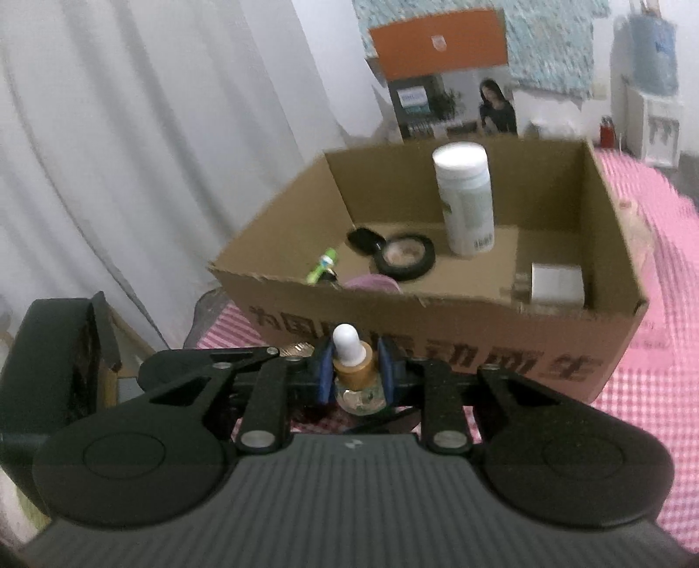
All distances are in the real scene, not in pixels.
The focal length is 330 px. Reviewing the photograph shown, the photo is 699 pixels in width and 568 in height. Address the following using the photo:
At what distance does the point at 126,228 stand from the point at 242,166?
545 mm

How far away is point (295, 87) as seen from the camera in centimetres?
129.1

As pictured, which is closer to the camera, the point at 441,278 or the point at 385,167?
the point at 441,278

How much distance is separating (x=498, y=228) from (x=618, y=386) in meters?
0.219

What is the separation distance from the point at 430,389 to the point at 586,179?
0.937 feet

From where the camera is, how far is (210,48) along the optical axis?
39.26 inches

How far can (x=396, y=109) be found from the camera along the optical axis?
1070mm

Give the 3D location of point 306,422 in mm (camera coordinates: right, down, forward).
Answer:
(-39, 121, 237)

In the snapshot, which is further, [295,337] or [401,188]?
[401,188]

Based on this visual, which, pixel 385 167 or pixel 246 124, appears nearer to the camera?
pixel 385 167

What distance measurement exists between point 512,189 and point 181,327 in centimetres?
119.7

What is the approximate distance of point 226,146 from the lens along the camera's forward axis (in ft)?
3.840

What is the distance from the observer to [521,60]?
4.026 ft

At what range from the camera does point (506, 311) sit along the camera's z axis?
0.141 m

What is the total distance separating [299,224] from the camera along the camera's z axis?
0.353 metres

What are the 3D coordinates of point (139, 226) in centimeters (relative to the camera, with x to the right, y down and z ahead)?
(-74.3, -14.6, 94.2)

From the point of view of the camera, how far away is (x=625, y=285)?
13.5cm

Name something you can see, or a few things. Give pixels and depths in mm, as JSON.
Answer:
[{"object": "green marker", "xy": [323, 264], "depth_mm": 375}, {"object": "cardboard box", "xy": [437, 332], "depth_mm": 176}, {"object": "white charger", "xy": [557, 284], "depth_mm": 228}, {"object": "white pill bottle", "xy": [465, 200], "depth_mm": 280}]
